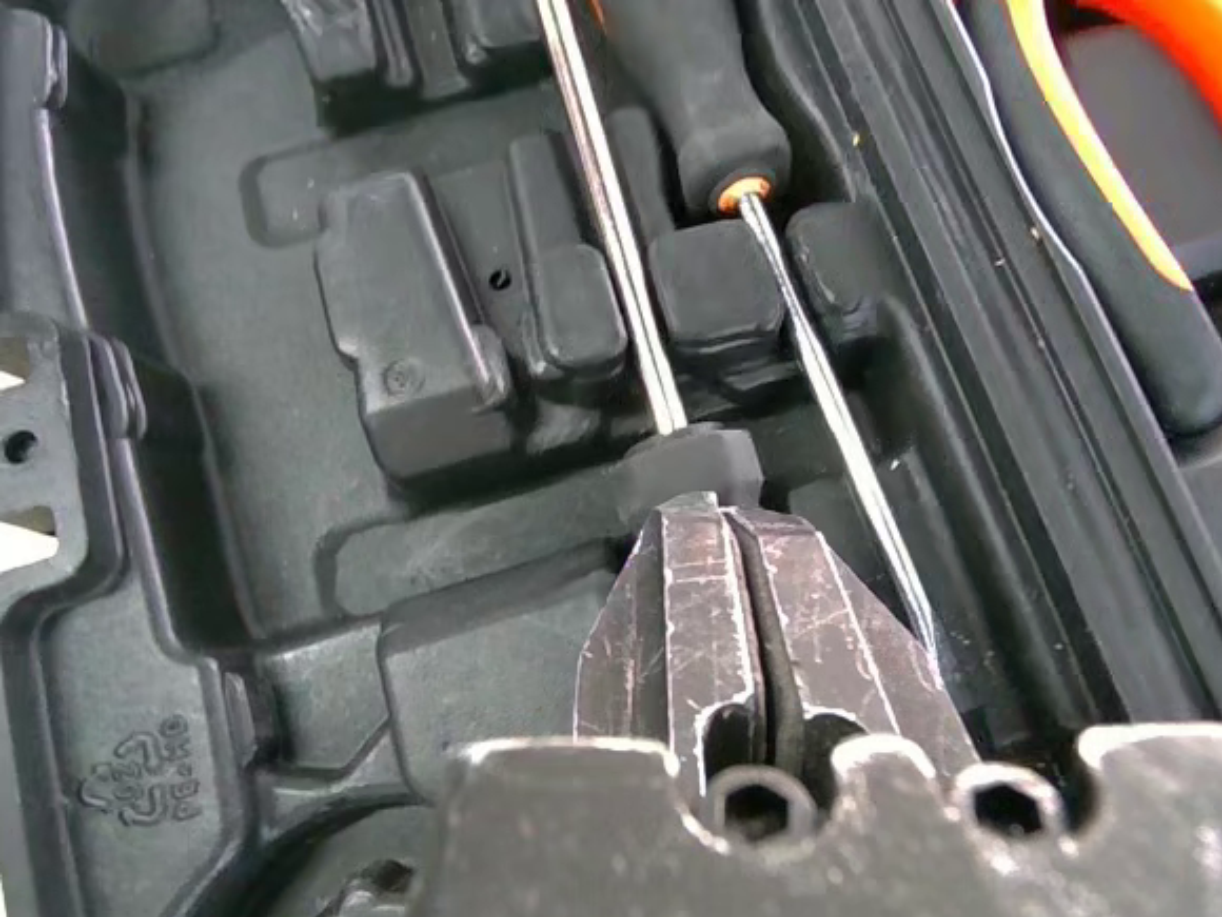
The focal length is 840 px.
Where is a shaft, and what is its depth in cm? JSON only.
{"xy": [816, 367], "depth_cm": 12.8}
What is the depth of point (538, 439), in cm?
12.9
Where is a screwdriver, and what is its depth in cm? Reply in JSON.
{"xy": [681, 51], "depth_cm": 13.6}
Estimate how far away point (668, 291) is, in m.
0.125
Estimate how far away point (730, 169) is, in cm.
13.2
